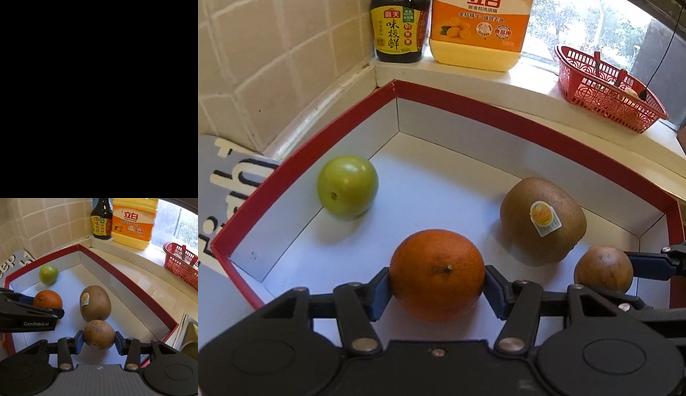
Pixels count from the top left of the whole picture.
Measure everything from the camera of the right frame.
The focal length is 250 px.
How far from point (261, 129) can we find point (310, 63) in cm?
9.8

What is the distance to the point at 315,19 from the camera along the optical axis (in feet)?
0.649

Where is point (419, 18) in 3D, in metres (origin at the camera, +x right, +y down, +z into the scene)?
(-0.030, -0.258, 0.290)

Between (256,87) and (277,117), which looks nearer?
(256,87)

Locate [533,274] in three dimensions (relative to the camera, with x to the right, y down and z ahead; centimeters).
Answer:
(7.2, 5.9, 18.0)

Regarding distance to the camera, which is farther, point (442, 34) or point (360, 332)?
point (442, 34)

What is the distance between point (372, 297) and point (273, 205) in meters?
0.110

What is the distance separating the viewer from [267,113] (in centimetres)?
19.1

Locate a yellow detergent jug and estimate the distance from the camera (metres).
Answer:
[481,22], 0.286 metres

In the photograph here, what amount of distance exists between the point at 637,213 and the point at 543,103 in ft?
0.744

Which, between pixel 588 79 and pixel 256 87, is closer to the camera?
pixel 256 87

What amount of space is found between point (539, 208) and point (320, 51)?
0.929 feet

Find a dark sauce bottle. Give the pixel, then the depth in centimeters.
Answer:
(399, 20), 28.8 centimeters

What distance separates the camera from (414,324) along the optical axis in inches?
6.07

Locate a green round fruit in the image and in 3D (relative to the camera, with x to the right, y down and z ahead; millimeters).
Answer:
[347,186], at (-68, -9, 174)

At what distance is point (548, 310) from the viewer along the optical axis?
0.090m

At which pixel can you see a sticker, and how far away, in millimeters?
[541,221], 154 millimeters

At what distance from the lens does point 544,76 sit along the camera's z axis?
1.228 ft

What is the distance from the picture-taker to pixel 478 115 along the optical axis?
0.213 metres

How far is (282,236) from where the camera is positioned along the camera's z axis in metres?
0.167

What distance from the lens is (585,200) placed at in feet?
0.695

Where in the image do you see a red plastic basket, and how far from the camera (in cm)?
(609, 93), 27.9 cm
